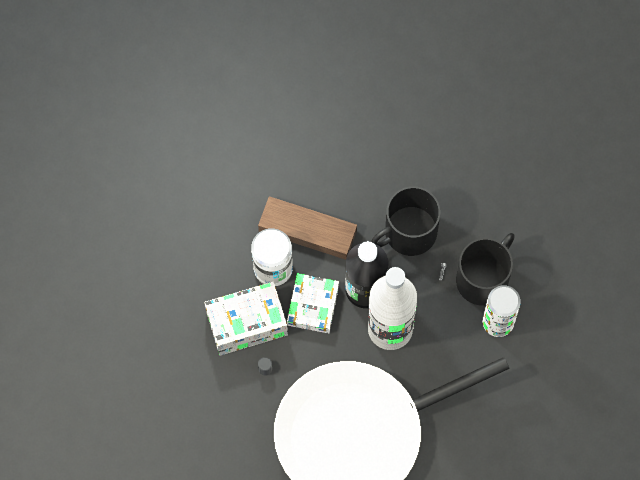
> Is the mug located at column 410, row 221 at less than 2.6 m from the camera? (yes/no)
no
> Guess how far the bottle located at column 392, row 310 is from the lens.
3.39 m
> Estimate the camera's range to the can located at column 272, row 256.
3.50 m
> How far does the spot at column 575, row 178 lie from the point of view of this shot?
3.67 m
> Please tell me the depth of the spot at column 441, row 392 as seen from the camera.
3.50 m
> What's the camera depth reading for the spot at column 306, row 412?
3.55 m
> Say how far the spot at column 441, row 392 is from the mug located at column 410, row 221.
0.32 m
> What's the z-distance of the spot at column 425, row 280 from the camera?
3.62 m
